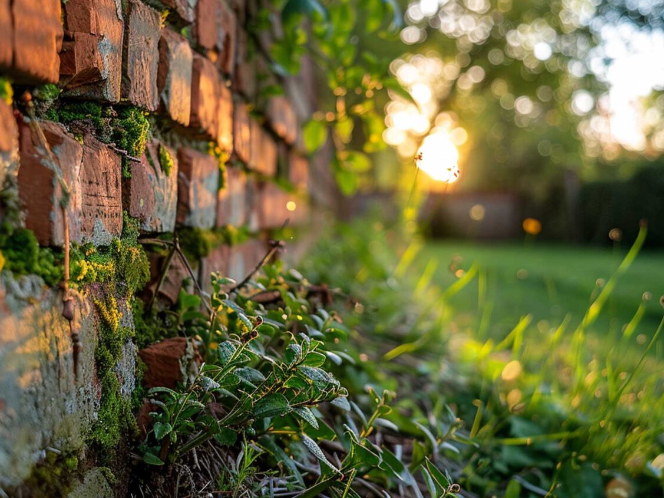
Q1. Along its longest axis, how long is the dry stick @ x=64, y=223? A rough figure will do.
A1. 15 cm, roughly.

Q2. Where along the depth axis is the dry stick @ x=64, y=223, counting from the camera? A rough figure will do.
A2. It's roughly 43 cm from the lens.

